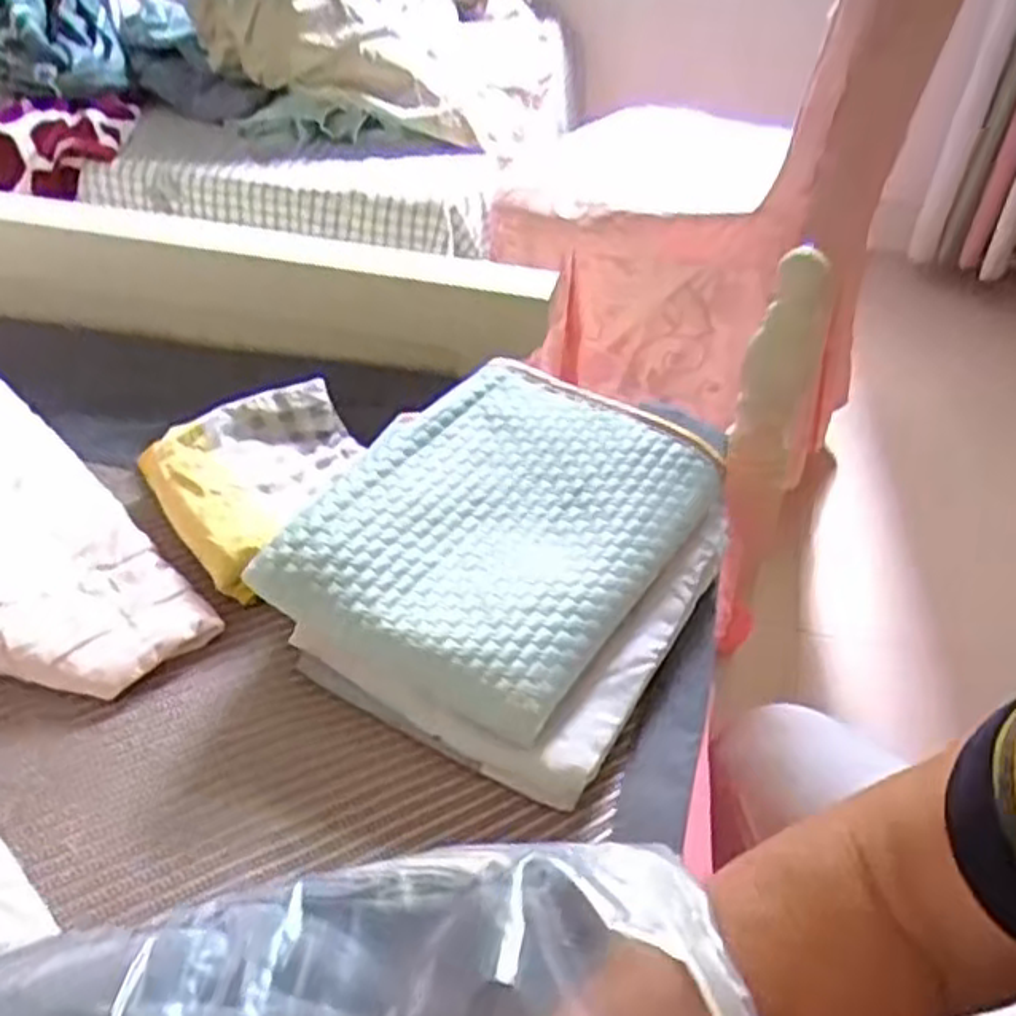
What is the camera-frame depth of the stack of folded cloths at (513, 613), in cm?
62.2
